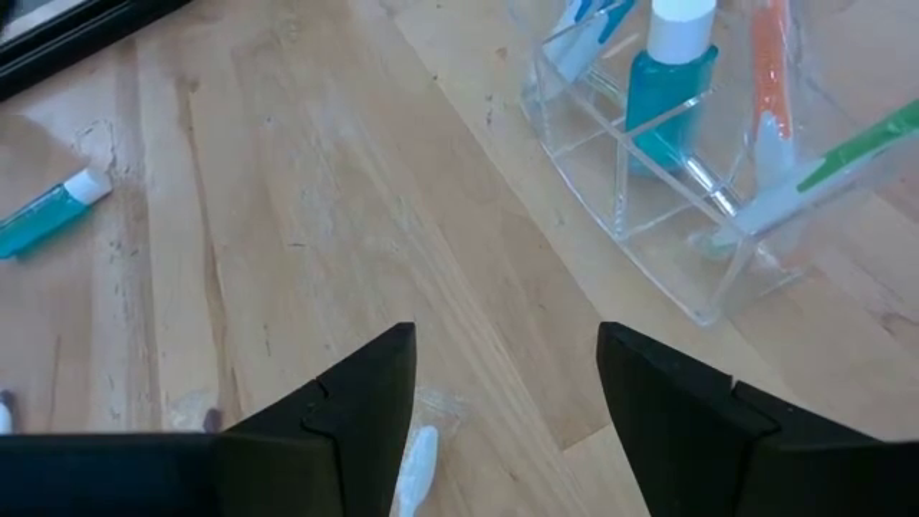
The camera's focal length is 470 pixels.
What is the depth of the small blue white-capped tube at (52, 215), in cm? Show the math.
Physical size ≈ 2.7 cm
Edge pixels: (40, 197), (60, 227)
Apparent size = √((60 − 40)² + (227 − 197)²) = 36 px
Distance = focal length × physical size ÷ apparent size = 470 × 2.7 ÷ 36 = 35.2 cm
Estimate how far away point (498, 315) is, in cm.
23.7
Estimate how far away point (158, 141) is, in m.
0.383
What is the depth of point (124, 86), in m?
0.441
